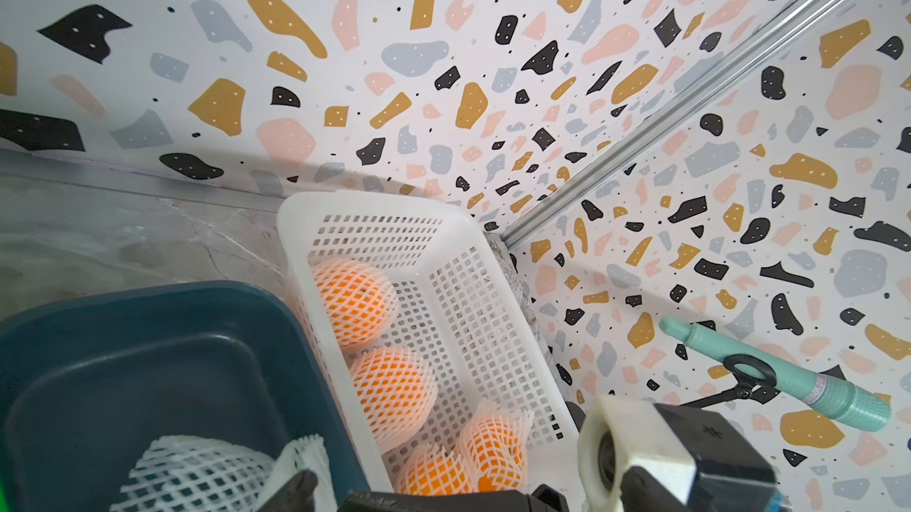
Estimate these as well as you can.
[INFO] TCP correction for the white basket near x=374, y=202 (centimetres; use signs: + is right and down): [-8.8, -0.6]
[INFO] the white basket near x=374, y=202 ahead of fingertips along the approach axis (centimetres): 27.0
